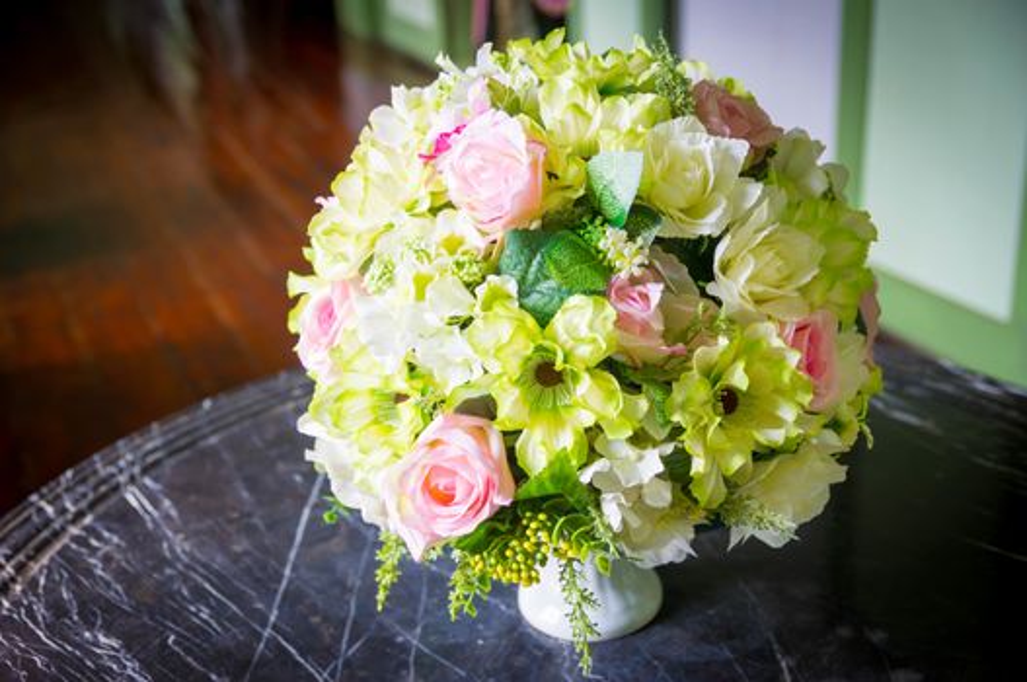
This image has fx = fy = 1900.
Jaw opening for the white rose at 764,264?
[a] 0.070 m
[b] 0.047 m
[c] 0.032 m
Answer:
a
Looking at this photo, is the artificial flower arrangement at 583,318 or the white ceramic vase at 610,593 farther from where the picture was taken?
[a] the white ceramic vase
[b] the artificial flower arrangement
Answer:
a
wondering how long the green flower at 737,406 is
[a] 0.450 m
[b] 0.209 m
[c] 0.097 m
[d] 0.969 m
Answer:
c
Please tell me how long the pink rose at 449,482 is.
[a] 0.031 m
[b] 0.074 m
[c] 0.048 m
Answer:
b
